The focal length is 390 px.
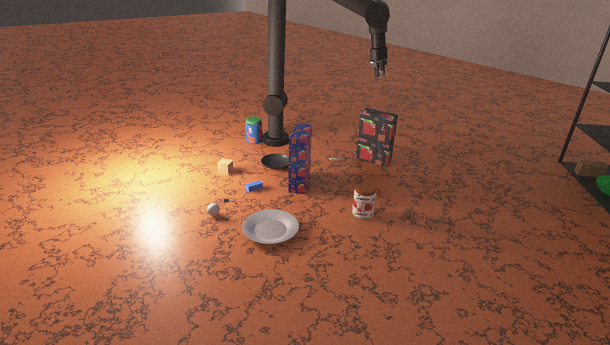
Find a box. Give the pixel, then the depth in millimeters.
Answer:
[299, 158], 1420 millimeters

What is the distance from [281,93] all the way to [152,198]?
0.714 m

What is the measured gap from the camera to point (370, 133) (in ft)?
5.489

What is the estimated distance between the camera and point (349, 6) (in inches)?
60.80

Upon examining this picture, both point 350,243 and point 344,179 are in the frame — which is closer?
point 350,243

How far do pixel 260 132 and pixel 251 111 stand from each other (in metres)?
0.434

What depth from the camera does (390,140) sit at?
163.9 centimetres

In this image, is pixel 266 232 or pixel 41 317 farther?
pixel 266 232

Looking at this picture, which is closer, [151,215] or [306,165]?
[151,215]

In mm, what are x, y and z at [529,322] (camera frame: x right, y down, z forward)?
(564, 377, 992)

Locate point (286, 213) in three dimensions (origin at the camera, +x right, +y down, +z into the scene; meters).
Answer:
(-0.063, 0.139, 1.349)

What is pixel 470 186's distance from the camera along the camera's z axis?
1.575 meters

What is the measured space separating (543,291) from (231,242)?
2.973 ft

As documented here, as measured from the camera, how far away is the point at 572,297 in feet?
3.504

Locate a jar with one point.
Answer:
(364, 200)

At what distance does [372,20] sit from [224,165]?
0.814m

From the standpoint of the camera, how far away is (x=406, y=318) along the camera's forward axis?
3.262 ft

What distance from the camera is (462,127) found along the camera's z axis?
83.42 inches

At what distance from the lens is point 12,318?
96.2cm

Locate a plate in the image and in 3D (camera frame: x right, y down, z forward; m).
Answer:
[270,226], at (-0.115, 0.179, 1.303)
